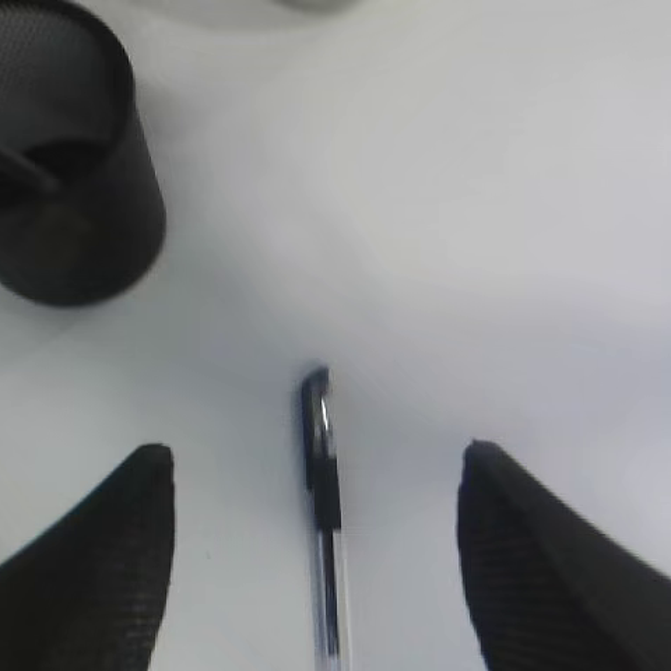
How close are the fingertips to the pen at (323, 482), distance-wise? Report lengths in mm. A rough figure will do. Format: JSON
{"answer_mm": 159}
